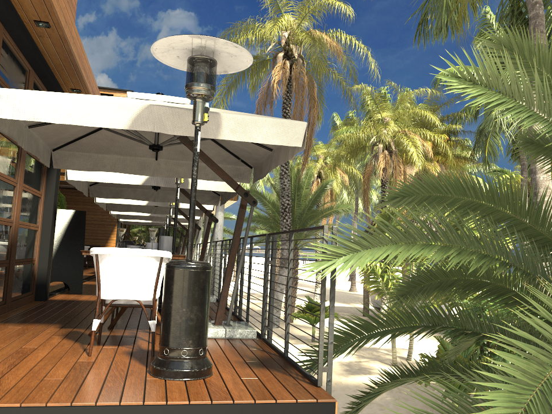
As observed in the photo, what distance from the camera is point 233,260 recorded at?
509cm

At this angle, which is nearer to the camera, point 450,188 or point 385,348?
point 450,188

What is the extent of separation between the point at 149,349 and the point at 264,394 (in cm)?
147

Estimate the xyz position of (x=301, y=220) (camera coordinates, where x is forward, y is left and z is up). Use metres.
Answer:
(20.12, -0.99, -0.54)

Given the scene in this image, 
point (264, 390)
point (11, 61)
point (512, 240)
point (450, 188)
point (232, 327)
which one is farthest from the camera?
point (11, 61)

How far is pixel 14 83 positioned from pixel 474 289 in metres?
5.05

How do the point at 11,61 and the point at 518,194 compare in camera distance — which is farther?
the point at 11,61

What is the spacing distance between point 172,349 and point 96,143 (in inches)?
132

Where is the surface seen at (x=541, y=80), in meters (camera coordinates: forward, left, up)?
(3.70, -1.92, 0.91)

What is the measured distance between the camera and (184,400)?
2737 millimetres

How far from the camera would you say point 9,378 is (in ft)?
9.84

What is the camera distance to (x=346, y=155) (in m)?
22.1

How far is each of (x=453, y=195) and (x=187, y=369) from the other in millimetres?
2545

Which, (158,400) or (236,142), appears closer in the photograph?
(158,400)

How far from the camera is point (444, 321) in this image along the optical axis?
11.9ft

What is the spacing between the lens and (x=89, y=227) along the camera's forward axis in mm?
19934

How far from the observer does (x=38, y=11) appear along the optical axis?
486 centimetres

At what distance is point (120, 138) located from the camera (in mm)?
5721

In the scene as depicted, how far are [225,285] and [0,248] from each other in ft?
8.15

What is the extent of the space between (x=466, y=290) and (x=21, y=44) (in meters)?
5.02

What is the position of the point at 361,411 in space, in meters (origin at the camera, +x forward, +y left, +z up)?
(9.11, -1.52, -3.62)

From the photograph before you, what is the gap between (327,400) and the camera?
9.46 feet

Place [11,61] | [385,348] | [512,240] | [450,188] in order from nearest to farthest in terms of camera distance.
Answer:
[512,240]
[450,188]
[11,61]
[385,348]
